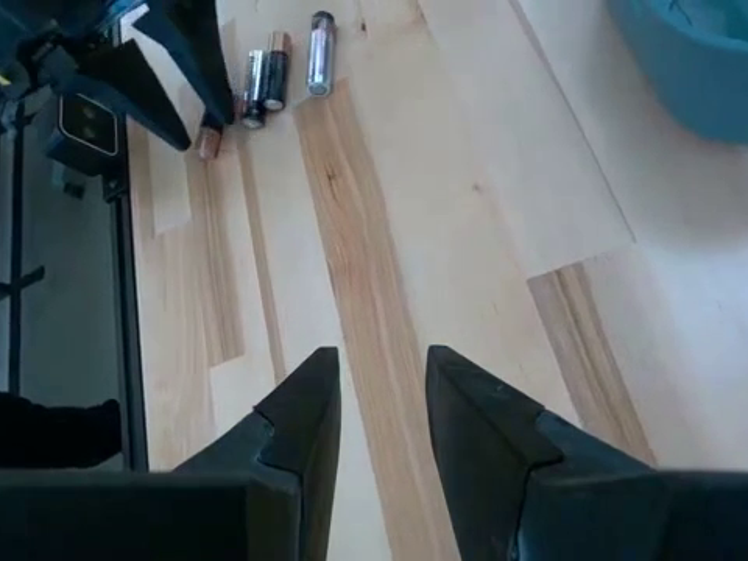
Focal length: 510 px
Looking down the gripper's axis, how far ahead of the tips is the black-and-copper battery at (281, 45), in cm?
25.8cm

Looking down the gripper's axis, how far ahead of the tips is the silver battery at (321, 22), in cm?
24.3cm

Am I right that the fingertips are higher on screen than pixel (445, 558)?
yes

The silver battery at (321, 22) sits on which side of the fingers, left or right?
left

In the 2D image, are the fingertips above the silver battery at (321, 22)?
no

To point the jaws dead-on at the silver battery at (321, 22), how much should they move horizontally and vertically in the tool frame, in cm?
left 1.6cm and up 9.7cm

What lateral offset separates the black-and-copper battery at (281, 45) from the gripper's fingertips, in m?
left 0.042m

